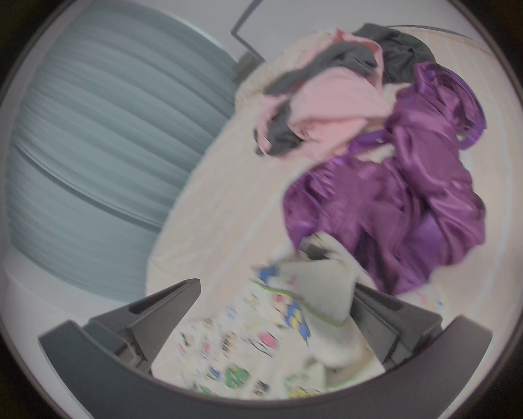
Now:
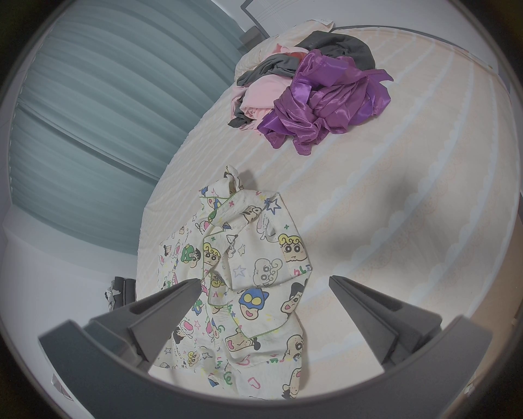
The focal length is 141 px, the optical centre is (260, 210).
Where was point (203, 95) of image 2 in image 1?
[203, 133]
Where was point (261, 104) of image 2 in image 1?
[333, 112]
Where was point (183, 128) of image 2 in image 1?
[185, 168]
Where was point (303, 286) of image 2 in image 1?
out of view
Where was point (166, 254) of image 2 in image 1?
[186, 344]
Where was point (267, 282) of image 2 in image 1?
out of view
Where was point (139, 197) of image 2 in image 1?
[141, 246]
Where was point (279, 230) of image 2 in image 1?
out of view
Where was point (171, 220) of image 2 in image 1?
hidden
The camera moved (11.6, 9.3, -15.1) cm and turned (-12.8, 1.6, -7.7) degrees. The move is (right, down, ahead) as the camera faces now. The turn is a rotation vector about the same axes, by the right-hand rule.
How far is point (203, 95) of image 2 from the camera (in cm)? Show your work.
Match in image 1: (203, 133)
Lens distortion: too large to triangulate
Depth by eye: about 103.8 cm
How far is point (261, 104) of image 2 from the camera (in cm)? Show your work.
Match in image 1: (333, 112)
Lens distortion: too large to triangulate
Depth by eye: about 27.8 cm
